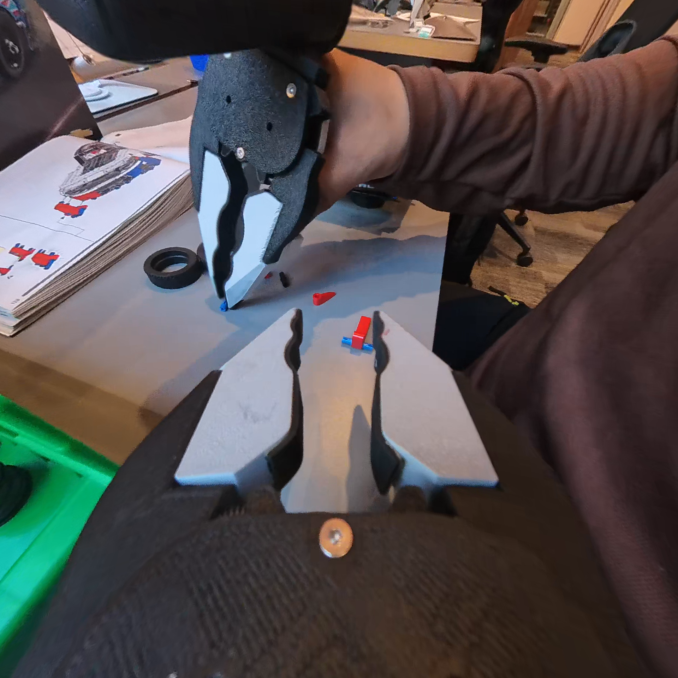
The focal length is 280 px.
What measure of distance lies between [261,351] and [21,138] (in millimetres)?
470

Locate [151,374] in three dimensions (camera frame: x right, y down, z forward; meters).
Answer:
(-0.128, 0.024, 0.194)

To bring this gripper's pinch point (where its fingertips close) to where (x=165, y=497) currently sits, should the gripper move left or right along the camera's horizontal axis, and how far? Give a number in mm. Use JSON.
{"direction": "left", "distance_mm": 36}

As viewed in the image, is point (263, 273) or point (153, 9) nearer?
point (153, 9)

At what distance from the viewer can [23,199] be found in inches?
11.00

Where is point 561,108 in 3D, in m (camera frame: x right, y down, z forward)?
(0.156, -0.162, 0.199)

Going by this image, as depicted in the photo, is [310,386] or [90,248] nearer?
[310,386]

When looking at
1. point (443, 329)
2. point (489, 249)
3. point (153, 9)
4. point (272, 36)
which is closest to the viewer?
point (153, 9)

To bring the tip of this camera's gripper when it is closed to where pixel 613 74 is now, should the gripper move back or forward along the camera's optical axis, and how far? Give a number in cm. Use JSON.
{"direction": "forward", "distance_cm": 4.4}

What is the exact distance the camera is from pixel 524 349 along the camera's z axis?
0.22 meters

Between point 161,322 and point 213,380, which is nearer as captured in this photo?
point 213,380

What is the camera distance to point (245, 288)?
8.36 inches

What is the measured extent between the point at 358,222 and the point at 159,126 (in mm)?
383

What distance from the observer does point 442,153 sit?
19.8 centimetres

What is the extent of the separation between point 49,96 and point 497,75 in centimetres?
48.9

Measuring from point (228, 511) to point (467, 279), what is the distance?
1312mm

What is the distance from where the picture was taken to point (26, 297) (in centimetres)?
21.0

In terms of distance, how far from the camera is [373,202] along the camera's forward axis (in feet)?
1.11

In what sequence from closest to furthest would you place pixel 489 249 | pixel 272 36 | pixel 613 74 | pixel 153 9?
pixel 153 9
pixel 272 36
pixel 613 74
pixel 489 249

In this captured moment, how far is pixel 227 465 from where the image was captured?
0.214 ft

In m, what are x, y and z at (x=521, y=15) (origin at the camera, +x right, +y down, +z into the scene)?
(1.595, -2.835, 2.492)

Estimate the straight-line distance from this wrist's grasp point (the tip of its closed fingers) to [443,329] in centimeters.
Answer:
24.1

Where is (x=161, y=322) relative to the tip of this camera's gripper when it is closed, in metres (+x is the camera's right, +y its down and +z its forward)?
(-0.138, 0.002, 0.070)

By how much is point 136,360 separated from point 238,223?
12.1 centimetres

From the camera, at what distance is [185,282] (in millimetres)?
245

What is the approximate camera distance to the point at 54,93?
13.50 inches

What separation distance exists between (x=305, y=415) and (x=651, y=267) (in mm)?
219
